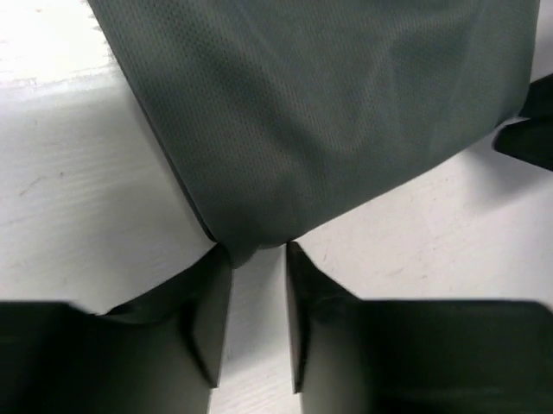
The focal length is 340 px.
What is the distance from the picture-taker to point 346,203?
16.0cm

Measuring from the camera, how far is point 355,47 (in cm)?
13.5

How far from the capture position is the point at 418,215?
0.191m

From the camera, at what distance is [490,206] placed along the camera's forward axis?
212 mm

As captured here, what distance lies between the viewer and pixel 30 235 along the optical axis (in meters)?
0.123

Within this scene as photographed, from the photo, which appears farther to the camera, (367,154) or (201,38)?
(367,154)

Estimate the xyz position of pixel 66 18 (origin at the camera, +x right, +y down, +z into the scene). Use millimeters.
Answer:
(-65, -61, 107)

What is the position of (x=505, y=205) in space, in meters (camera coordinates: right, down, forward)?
(0.153, -0.003, 0.217)

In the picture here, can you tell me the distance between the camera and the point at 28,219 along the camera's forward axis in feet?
0.398

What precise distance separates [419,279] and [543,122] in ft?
0.347

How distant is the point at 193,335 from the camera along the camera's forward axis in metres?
0.077

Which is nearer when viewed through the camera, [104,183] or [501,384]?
[501,384]

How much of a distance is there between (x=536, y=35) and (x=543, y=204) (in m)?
0.119

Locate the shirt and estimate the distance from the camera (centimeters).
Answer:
[328,112], 13.8 centimeters

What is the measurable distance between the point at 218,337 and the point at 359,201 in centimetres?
9.4

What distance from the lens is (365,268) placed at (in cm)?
18.9

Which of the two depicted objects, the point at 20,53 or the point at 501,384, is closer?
the point at 501,384

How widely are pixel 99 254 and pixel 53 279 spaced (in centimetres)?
1.9
